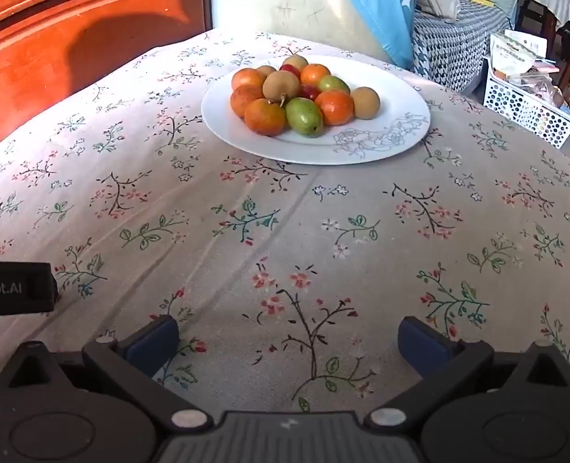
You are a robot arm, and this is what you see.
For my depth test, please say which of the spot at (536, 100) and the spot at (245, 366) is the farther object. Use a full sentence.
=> Of the spot at (536, 100) and the spot at (245, 366), the more distant from the viewpoint is the spot at (536, 100).
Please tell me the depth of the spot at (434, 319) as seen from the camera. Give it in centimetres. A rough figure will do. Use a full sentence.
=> In camera coordinates, the spot at (434, 319) has a depth of 16cm.
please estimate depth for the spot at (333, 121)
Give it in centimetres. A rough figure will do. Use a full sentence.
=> Seen from the camera, the spot at (333, 121) lies at a depth of 26cm.
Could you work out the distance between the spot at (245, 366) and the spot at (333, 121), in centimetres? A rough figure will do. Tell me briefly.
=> The spot at (245, 366) and the spot at (333, 121) are 20cm apart.
